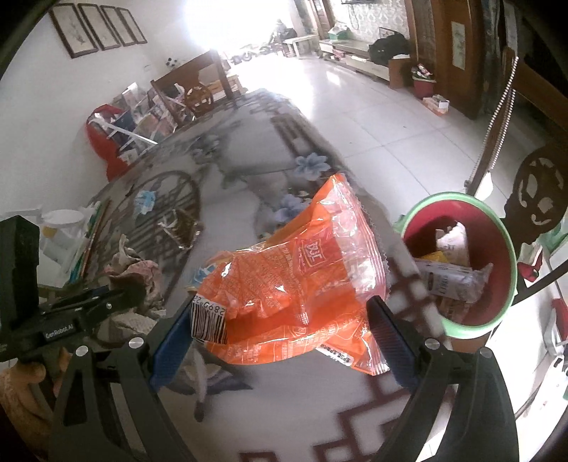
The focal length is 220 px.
- From where the camera is, is point column 344, row 108 the more distant one compared to point column 323, row 227?
a: Yes
b: No
- a: Yes
- am i right that point column 350, row 226 is further from camera than point column 428, row 161
a: No
b: Yes
- a: No
- What's the range from the camera to point column 330, row 345?
a: 12 centimetres
b: 6 centimetres
c: 3 centimetres
d: 2 centimetres
- a: 12 centimetres
- In terms of depth, which comes first from the camera: point column 286, row 70 or point column 178, row 227?
a: point column 286, row 70
b: point column 178, row 227
- b: point column 178, row 227
- Give the 3D distance separating point column 428, row 161 and point column 178, row 227.
a: 148 centimetres
b: 317 centimetres
- a: 148 centimetres
